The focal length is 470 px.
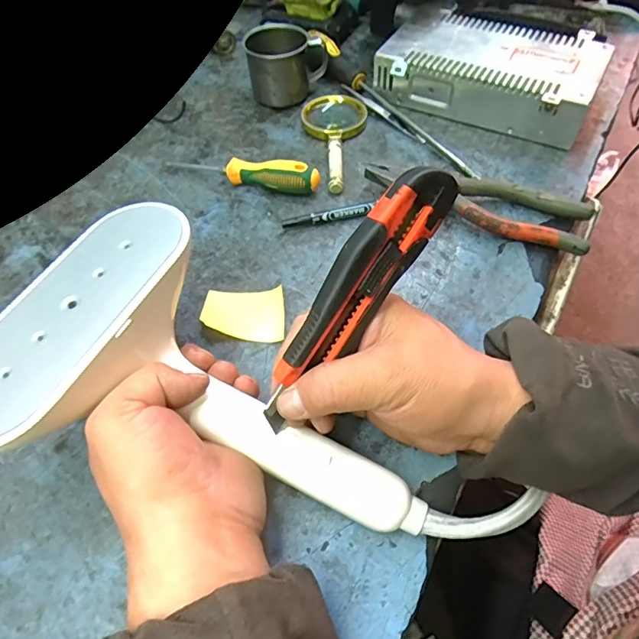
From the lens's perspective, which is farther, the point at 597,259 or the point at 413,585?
the point at 597,259

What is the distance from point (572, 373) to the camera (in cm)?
25.3

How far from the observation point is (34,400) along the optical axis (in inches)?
8.61

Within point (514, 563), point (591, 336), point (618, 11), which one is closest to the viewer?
point (514, 563)

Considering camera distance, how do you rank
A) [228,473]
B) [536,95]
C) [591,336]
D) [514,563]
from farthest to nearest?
[591,336] > [514,563] > [536,95] > [228,473]

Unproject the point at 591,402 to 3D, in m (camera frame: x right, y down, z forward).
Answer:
(0.144, 0.044, 0.248)

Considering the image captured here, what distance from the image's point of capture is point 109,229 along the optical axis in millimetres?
283

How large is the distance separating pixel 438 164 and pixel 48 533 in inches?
17.23

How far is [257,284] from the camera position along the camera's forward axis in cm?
38.7

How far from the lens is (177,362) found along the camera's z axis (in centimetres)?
29.1

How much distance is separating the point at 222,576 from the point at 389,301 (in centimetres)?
16.3

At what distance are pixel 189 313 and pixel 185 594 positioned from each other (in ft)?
0.712

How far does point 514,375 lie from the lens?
26.1 cm

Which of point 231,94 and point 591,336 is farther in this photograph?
point 591,336

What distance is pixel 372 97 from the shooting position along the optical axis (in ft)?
1.700

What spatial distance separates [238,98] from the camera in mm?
540

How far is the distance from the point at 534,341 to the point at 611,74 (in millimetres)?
456

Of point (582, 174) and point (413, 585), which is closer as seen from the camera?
point (413, 585)

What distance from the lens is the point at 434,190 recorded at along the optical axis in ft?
0.815

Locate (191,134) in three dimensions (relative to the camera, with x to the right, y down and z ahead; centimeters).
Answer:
(-13.8, -19.9, 50.7)

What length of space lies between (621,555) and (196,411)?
0.415m

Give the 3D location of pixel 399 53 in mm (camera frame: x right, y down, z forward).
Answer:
(83, -276, 487)

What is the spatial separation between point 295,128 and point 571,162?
280mm
